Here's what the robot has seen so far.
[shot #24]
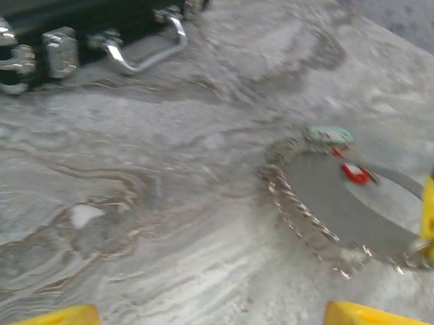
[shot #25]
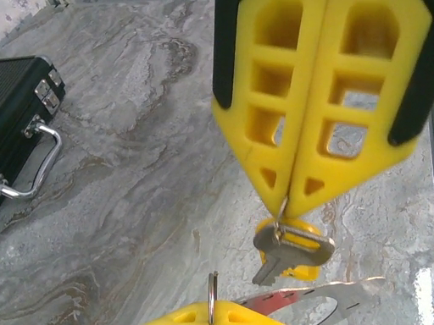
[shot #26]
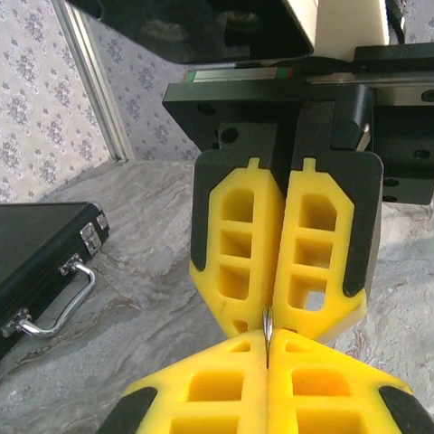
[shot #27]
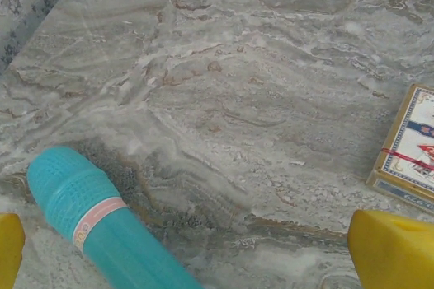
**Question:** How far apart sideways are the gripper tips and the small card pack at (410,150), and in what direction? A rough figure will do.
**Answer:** right: 6 inches

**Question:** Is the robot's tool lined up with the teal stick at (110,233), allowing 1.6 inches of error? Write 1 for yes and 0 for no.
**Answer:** 0

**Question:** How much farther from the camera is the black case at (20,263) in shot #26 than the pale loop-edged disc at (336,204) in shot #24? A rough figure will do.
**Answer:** 4 inches

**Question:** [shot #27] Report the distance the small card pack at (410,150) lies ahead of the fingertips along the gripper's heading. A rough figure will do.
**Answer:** 4 inches

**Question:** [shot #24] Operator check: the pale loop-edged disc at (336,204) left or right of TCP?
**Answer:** right

